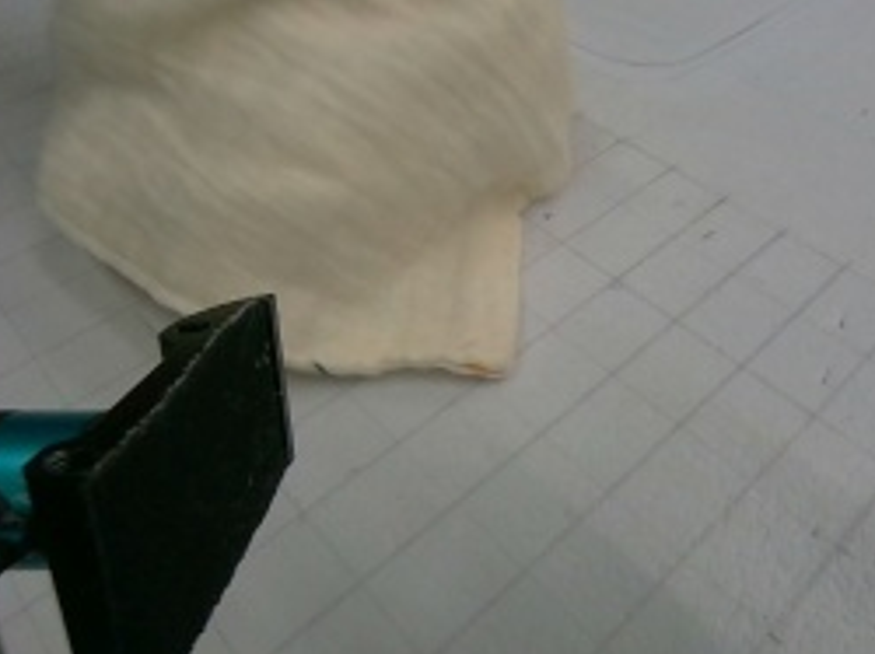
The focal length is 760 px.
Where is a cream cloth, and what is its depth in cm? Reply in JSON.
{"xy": [306, 131], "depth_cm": 16.8}
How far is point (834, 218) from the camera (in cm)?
21.4
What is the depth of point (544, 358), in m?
0.179
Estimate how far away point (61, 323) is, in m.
0.185
